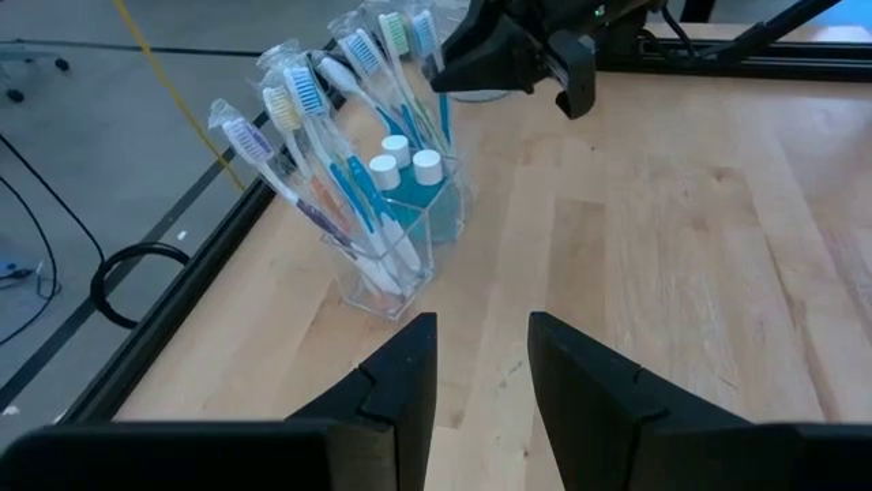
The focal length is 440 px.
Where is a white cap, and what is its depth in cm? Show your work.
Position in the image: (428, 158)
Endpoints: (427, 150), (427, 184)
Apparent span = 184 - 150 = 34 px
True span ≈ 2.7 cm
Distance = focal length · true span / apparent span = 440 · 2.7 / 34 = 34.9 cm
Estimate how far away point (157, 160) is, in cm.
209.8
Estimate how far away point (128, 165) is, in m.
2.08
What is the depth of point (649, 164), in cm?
47.6
